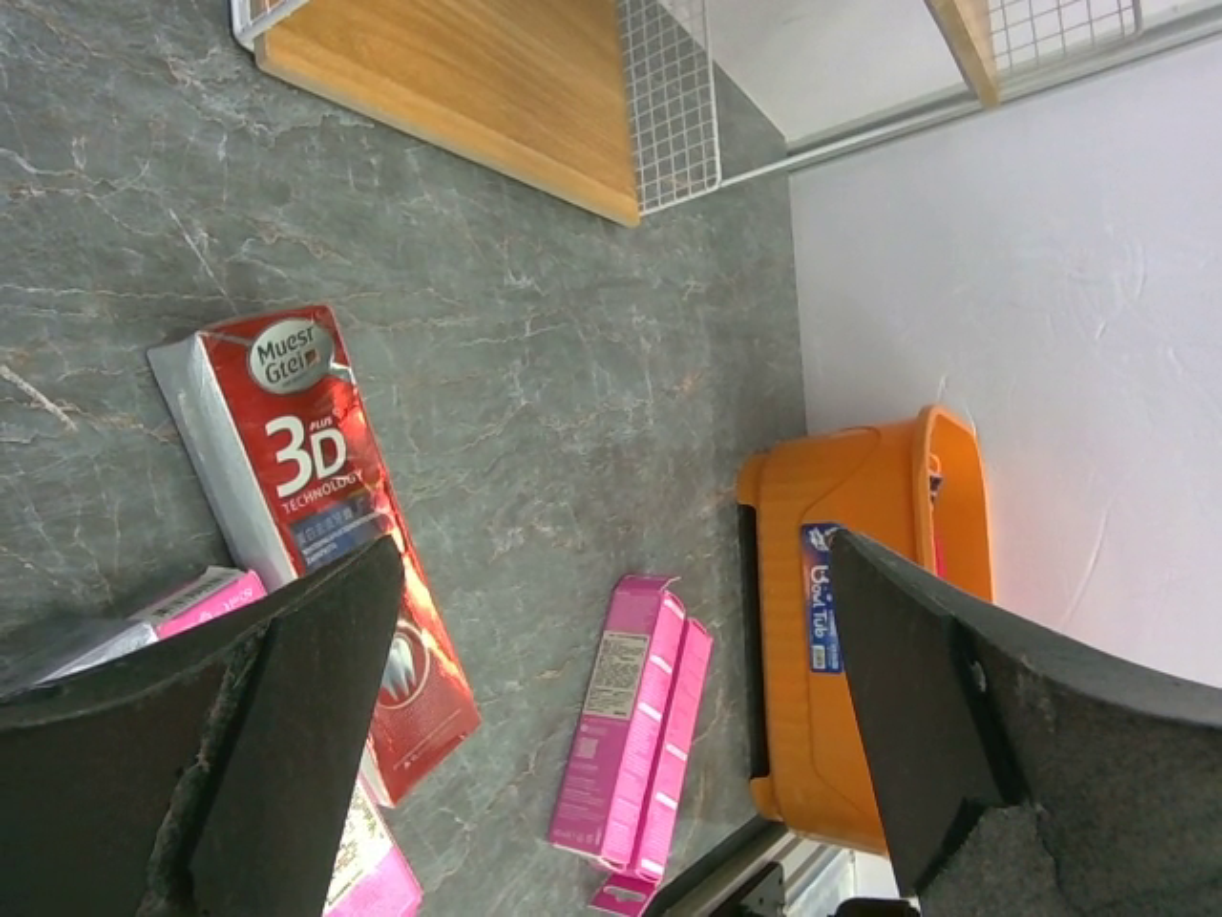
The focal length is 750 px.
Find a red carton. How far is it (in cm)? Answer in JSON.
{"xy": [260, 392], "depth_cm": 27.0}
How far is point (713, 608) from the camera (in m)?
0.614
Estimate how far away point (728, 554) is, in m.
0.647
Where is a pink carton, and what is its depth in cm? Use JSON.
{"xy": [600, 803], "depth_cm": 42.2}
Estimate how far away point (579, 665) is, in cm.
46.6
